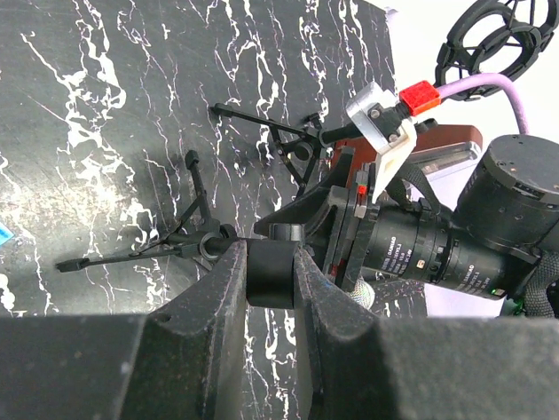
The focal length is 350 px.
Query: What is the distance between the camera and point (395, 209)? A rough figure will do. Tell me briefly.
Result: Somewhere near 10 inches.
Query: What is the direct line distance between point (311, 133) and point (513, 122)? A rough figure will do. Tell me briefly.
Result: Best guess: 17 inches.
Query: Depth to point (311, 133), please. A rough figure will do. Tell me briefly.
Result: It's 16 inches away.
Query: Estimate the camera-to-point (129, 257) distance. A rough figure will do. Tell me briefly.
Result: Looks like 13 inches.
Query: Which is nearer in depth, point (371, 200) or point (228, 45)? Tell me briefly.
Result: Point (371, 200) is the nearer one.
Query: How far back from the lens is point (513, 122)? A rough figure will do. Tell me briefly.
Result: I'd say 24 inches.
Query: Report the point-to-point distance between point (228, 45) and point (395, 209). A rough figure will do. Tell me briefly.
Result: approx 12 inches
